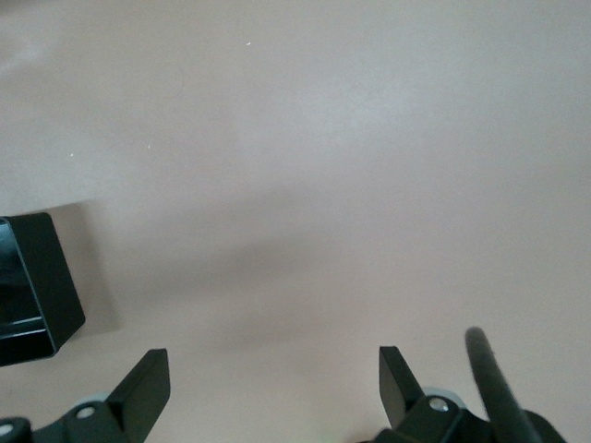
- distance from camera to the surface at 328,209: 63.1cm
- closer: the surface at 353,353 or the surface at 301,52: the surface at 301,52
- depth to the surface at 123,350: 69.7cm
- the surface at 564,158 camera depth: 60.5cm
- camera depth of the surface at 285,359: 69.3cm
